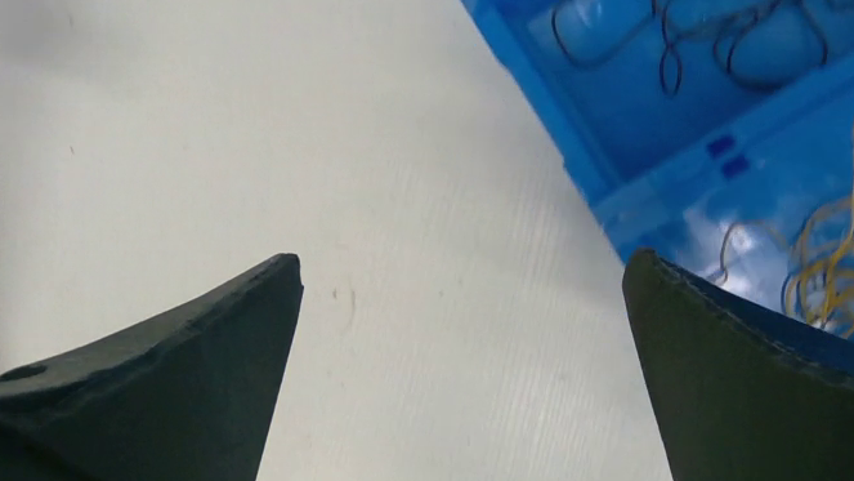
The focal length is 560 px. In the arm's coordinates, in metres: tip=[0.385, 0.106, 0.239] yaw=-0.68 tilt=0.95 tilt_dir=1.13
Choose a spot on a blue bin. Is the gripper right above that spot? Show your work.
Blue bin: at (710, 150)
Spot straight below the gripper: (573, 222)
Error right in the image ≈ 0.073 m
Error up in the image ≈ 0.034 m
Image right, in the arm's axes = (cos(yaw), sin(yaw)) = (cos(-0.68), sin(-0.68)) = (0.778, -0.629)
Image up, in the arm's axes = (-sin(yaw), cos(yaw)) = (0.629, 0.778)
Move = error right · image right + error up · image up = 0.073 · (0.778, -0.629) + 0.034 · (0.629, 0.778) = (0.078, -0.019) m
New position = tip + move = (0.385, 0.106) + (0.078, -0.019) = (0.463, 0.087) m
Length of the move = √(0.078² + (-0.019)²) = 0.080 m
Lined up (within 0.02 m)? 0.080 ≥ 0.02, so no
